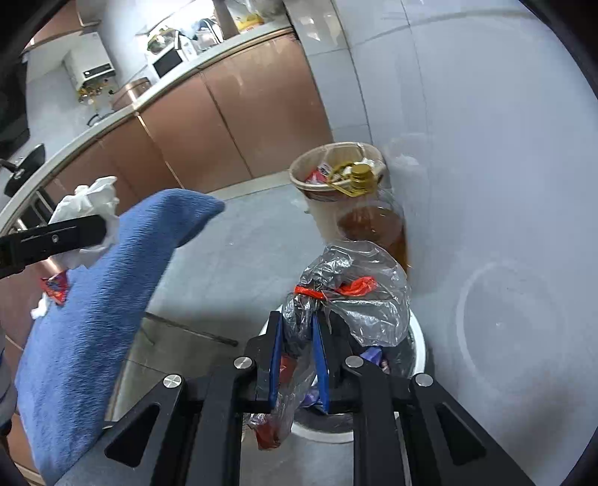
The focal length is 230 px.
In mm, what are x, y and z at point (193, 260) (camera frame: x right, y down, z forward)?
(-472, 3, 1003)

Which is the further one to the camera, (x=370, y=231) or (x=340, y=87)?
(x=340, y=87)

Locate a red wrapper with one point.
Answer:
(56, 286)

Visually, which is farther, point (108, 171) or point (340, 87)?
point (108, 171)

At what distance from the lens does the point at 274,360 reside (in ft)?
0.252

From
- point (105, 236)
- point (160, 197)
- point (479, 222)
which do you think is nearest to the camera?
point (105, 236)

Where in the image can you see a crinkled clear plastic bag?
[359,295]

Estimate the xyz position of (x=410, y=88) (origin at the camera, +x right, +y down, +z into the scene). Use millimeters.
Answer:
(137, -204, 189)

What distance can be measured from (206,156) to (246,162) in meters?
0.220

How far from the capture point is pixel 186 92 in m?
0.764

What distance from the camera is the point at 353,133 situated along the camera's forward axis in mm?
741

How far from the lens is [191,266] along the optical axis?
3.222ft

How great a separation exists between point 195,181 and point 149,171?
28.8 centimetres

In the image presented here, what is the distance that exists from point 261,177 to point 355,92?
0.660 meters

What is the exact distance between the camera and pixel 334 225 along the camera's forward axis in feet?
2.163

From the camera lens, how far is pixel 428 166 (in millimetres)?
228

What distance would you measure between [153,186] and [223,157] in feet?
1.338

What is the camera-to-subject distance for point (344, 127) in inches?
28.72

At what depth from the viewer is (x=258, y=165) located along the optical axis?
1.078 meters
